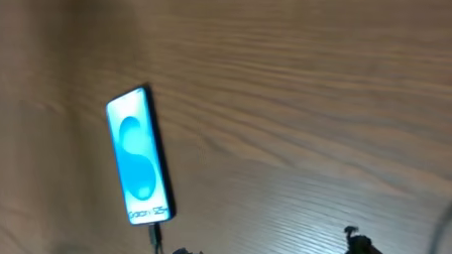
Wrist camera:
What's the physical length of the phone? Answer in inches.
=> Estimated 6.1 inches.
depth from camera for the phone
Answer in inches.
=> Roughly 15.1 inches from the viewpoint.
